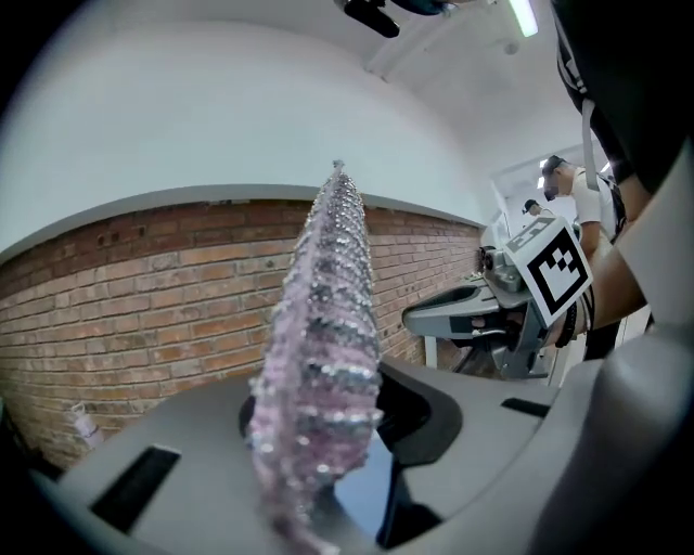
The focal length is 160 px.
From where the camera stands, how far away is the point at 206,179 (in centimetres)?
34.9

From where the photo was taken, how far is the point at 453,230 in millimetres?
1474

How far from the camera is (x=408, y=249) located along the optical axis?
1.003m

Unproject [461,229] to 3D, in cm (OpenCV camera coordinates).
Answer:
(133.0, -51.4, 161.2)

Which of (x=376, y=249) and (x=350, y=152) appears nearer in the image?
(x=350, y=152)

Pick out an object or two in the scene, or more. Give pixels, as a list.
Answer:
- scrubber [326,326]

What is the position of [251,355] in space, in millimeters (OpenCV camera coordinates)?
(-332, 286, 496)

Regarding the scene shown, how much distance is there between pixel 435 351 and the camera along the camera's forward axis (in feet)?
3.082

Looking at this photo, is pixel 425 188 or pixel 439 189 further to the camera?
pixel 439 189

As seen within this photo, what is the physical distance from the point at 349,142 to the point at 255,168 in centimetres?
45.1

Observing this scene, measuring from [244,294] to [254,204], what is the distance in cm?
34.1

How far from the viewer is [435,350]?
0.939 meters

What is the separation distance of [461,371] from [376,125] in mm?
2081

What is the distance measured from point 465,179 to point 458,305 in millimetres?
2225

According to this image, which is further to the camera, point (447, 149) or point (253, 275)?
point (447, 149)

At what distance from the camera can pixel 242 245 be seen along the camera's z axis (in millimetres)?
523

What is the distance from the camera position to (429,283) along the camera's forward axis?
1.102 meters

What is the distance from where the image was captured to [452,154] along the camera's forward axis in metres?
1.397
